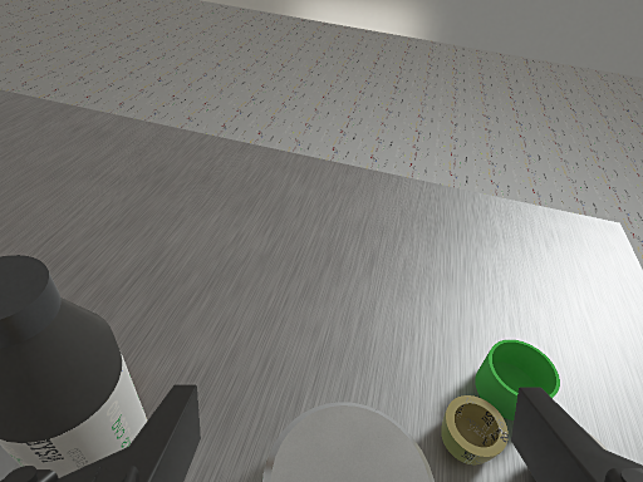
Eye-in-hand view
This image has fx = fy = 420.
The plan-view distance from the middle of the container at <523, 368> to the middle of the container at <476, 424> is 5 cm.
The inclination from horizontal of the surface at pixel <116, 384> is 90 degrees.
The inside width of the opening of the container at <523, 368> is 4 cm.
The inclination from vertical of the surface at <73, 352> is 26 degrees.
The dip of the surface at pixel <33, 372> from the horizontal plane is 64 degrees.
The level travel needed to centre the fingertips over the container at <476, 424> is 11 cm.
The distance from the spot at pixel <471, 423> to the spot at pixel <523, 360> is 6 cm.
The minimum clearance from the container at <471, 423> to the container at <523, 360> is 1 cm.
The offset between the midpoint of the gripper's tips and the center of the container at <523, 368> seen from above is 16 cm.
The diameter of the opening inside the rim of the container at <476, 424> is 3 cm.
